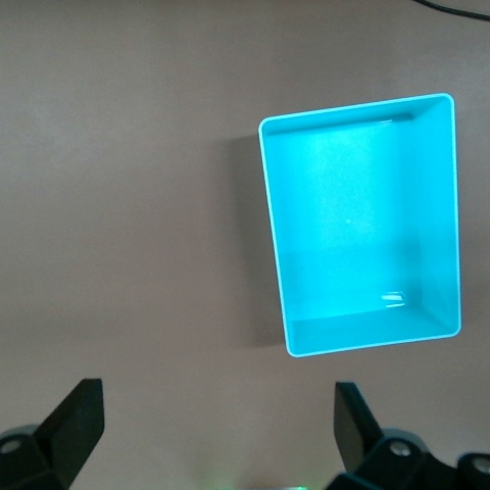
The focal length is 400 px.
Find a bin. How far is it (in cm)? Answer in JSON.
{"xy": [358, 213], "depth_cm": 60.6}
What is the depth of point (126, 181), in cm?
59.9
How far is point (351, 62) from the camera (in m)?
0.565
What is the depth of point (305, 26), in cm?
55.5
